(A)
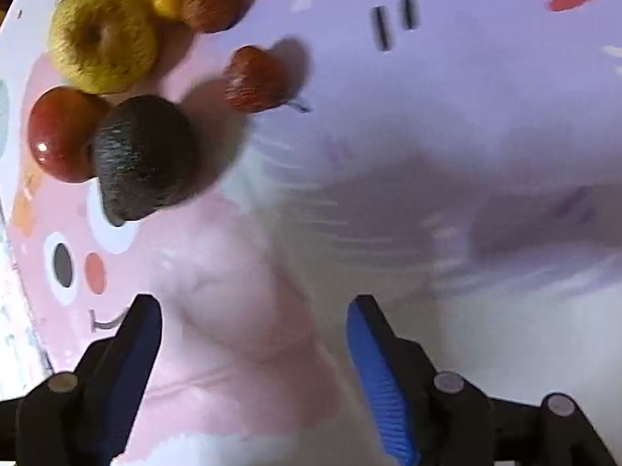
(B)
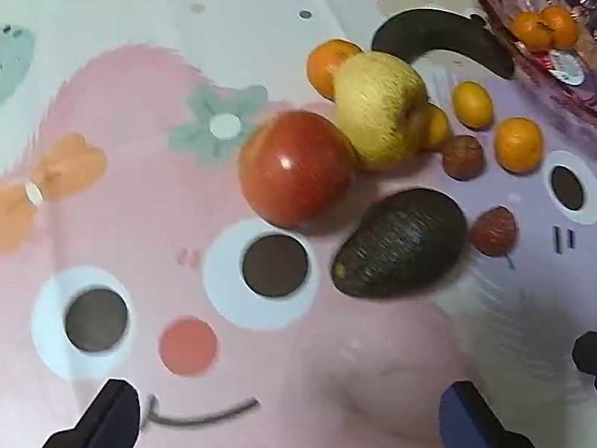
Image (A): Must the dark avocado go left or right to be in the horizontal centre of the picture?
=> Right.
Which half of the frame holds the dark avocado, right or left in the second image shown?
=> Right.
